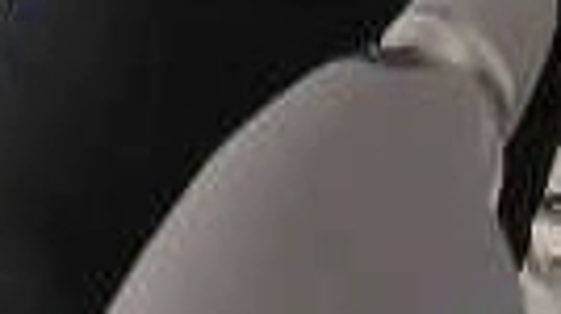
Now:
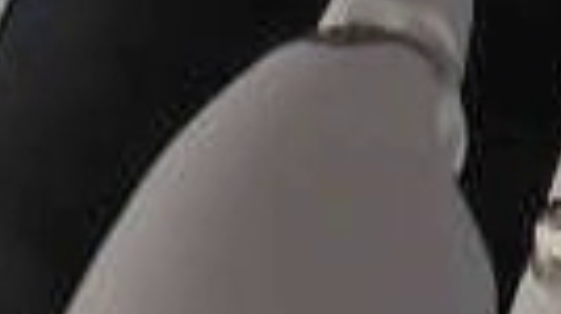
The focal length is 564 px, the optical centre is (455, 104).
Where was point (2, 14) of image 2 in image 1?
out of view
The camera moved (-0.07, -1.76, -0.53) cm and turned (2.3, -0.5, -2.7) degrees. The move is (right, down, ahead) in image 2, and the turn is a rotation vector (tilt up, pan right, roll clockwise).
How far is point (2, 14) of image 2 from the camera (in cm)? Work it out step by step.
Same point in image 1: out of view, so can't triangulate
Depth by eye ≈ 134.4 cm
